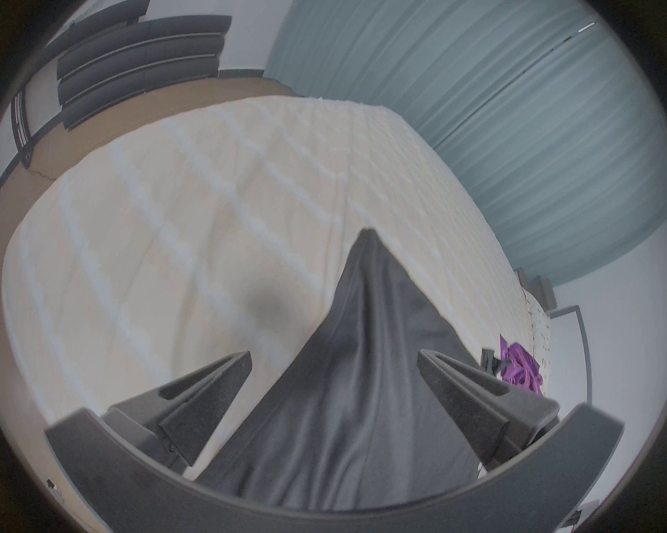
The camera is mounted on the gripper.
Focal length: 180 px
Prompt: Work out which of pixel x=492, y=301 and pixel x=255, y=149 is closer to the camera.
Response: Pixel x=255, y=149

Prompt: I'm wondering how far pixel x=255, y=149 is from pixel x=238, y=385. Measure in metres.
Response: 0.248 metres

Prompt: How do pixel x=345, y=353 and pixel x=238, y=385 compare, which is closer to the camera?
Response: Pixel x=238, y=385

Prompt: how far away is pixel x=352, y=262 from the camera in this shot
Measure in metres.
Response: 0.204 metres

